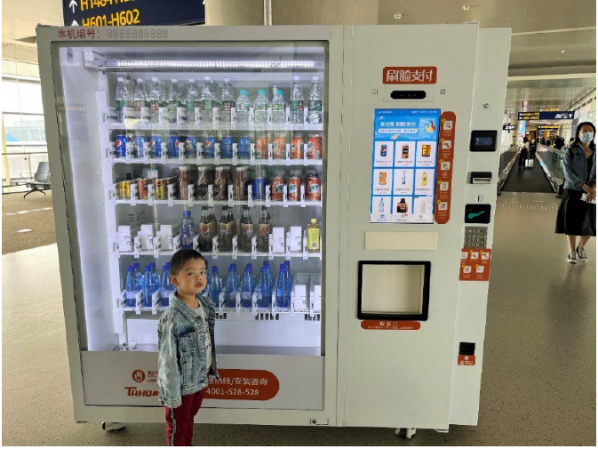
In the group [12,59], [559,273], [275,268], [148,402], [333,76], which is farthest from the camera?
[12,59]

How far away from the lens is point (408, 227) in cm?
221

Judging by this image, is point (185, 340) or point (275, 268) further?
point (275, 268)

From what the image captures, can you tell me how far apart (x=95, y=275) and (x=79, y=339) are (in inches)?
13.9

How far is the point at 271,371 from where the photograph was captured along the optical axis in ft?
7.91

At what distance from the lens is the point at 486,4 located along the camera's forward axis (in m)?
7.37

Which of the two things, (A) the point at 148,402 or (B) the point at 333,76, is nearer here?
(B) the point at 333,76

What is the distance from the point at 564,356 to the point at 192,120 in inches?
126

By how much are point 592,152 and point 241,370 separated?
17.0ft

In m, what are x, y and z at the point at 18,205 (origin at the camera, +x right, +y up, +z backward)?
(-6.69, 0.45, -10.85)

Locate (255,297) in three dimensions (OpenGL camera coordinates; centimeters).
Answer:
(-27, -44, -277)

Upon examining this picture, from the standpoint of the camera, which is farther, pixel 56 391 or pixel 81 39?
pixel 56 391

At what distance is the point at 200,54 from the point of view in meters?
2.44

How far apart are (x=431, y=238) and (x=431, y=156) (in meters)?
0.40

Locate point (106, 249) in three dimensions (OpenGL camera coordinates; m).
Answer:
(-1.13, -0.15, -2.67)

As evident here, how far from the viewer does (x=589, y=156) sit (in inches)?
216

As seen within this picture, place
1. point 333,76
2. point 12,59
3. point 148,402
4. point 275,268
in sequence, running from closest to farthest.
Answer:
point 333,76 < point 148,402 < point 275,268 < point 12,59

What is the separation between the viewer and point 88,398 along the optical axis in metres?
2.49

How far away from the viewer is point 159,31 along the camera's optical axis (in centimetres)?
208

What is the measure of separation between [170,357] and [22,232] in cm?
733

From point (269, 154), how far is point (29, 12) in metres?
7.98

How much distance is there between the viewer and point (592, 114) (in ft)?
60.7

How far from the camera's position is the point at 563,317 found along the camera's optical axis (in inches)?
164
